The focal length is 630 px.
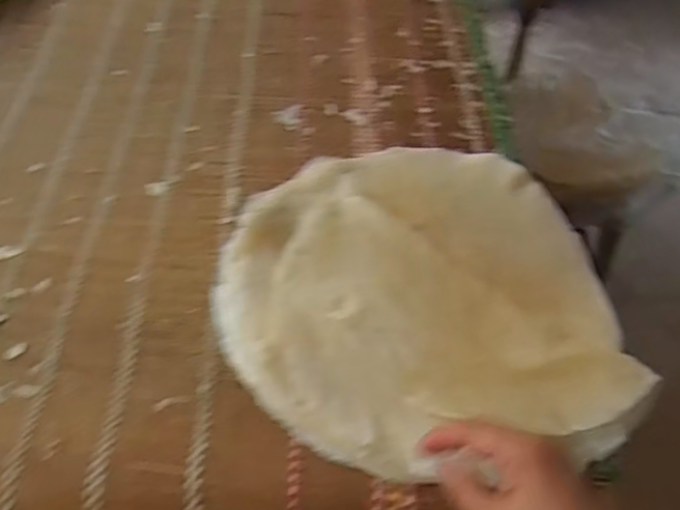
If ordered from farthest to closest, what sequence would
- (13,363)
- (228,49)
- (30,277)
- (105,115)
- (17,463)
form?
(228,49) → (105,115) → (30,277) → (13,363) → (17,463)

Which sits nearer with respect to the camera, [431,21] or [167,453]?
[167,453]

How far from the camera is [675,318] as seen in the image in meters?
1.85

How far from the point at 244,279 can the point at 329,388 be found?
0.477 feet

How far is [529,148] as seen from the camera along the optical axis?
1.38 m

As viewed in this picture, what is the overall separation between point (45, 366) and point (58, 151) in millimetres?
335

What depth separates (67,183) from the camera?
0.77 metres

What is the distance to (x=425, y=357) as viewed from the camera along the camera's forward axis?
1.824 ft

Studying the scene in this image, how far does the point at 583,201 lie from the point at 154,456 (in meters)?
1.16

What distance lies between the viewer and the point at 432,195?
2.278 ft

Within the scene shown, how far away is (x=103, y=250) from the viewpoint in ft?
2.26

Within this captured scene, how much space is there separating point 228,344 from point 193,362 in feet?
0.12

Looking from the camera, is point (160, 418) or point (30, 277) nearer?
point (160, 418)

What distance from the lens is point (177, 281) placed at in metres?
0.66

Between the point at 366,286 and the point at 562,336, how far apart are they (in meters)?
0.18

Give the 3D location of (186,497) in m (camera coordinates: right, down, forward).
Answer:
(-0.125, 0.196, 0.509)

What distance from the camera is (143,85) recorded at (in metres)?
0.92

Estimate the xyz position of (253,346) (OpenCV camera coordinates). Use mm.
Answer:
(-79, 83, 571)

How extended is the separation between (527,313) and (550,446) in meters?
0.25

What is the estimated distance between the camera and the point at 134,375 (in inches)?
22.96

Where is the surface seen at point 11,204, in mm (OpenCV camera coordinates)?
(-391, -60, 748)

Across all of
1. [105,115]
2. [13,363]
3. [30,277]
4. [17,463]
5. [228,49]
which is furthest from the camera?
[228,49]

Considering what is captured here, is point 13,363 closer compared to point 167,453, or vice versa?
point 167,453
